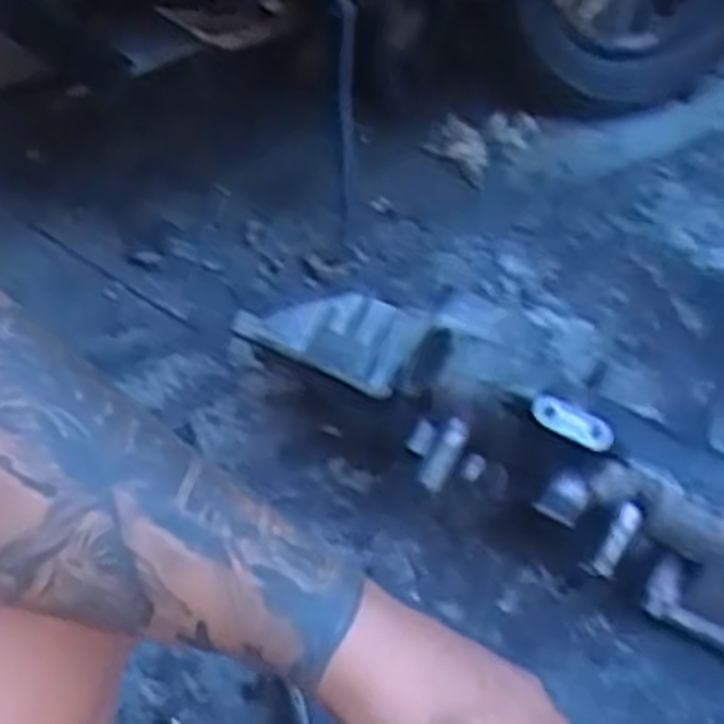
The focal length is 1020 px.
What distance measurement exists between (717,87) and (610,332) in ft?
1.637

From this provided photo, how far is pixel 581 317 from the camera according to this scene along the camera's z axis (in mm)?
1176

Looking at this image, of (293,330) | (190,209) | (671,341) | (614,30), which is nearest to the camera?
(293,330)

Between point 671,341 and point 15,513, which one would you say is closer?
point 15,513

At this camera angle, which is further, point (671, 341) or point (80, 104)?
point (80, 104)

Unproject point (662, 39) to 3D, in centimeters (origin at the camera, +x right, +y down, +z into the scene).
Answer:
(40.0, -42.8, 143.9)

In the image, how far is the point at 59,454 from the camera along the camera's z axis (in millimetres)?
353

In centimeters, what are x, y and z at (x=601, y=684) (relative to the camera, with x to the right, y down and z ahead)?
(21.1, 28.4, 88.9)

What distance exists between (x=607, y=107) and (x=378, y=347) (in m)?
0.741

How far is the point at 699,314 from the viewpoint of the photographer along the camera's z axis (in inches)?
46.77

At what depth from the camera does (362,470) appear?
100.8 cm

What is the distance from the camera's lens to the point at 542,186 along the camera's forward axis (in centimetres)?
136.7

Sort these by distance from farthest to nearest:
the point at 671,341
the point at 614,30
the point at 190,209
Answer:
1. the point at 614,30
2. the point at 190,209
3. the point at 671,341

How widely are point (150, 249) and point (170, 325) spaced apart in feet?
0.302

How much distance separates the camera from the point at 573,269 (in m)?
1.210

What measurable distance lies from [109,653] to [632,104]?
4.317 ft

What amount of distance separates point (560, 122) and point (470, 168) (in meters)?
0.162

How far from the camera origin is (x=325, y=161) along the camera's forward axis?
46.26 inches

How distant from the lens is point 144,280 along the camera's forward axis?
3.828 feet

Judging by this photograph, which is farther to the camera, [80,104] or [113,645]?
[80,104]

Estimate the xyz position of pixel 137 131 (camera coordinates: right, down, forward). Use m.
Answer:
(-0.285, -0.289, 1.317)

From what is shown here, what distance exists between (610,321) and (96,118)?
0.694m

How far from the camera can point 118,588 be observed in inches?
14.12
